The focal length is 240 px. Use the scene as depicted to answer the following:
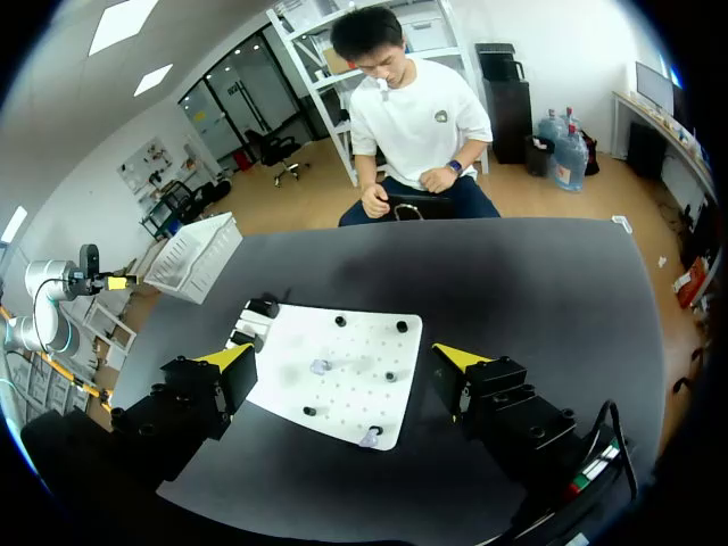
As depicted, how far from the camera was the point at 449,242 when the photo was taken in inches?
13.16

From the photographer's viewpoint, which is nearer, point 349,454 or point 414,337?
point 349,454

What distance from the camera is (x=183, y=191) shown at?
323.6 centimetres

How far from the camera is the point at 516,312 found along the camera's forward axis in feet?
0.745

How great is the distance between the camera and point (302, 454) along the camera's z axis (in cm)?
20.8

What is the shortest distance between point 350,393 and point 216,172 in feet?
17.987

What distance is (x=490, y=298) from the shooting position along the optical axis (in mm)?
253

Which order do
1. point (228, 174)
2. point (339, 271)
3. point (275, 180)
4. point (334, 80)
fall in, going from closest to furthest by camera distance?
point (339, 271) < point (334, 80) < point (275, 180) < point (228, 174)

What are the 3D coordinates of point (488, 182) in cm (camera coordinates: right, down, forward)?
(104.5, -62.8, 153.5)

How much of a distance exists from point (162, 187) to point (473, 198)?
15.337 ft

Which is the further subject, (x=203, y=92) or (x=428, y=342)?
(x=203, y=92)

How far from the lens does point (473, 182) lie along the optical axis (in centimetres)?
82.5

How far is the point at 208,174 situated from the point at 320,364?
5293mm

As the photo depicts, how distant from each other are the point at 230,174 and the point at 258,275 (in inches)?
203.07

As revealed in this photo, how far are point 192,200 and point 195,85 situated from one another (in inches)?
98.73

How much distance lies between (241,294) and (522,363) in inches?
18.53

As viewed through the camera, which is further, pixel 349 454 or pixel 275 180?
pixel 275 180

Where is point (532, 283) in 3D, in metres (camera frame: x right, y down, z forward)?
(0.228, 0.023, 0.238)

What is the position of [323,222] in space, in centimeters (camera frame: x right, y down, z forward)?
(-21.9, -34.9, 193.2)

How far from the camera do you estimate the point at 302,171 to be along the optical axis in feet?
9.615

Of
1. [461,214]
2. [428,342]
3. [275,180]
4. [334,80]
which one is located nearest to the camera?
[428,342]

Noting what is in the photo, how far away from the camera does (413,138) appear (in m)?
0.686

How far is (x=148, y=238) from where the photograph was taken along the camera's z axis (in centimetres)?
287.6
